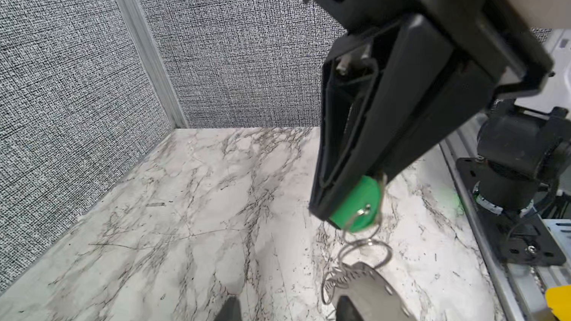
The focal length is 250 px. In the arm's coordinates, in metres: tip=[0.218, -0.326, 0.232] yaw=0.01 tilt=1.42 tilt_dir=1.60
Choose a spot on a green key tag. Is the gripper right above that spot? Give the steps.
Green key tag: pixel (356, 199)
Going straight down, the gripper lands: below the image
Offset right in the image ~ 0.034 m
Offset up in the image ~ 0.028 m
Image right, in the arm's axes = (cos(yaw), sin(yaw)) = (cos(0.01), sin(0.01)) = (1.000, 0.010)
Image up, in the arm's axes = (-sin(yaw), cos(yaw)) = (-0.010, 1.000)
Move = offset right * image right + offset up * image up = 0.034 * (1.000, 0.010) + 0.028 * (-0.010, 1.000) = (0.034, 0.028) m
New position = tip + move = (0.218, -0.326) + (0.034, 0.028) = (0.252, -0.298) m
Length of the move = sqrt(0.034**2 + 0.028**2) = 0.044 m
Lined up (within 0.02 m)? 0.044 >= 0.02, so no
